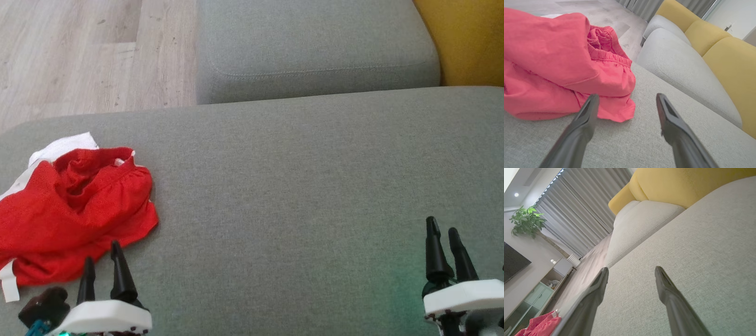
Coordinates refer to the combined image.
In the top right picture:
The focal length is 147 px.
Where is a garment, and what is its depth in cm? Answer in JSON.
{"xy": [533, 59], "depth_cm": 15.0}
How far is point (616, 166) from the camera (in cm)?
17.8
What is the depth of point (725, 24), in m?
2.14
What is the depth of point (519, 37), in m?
0.15
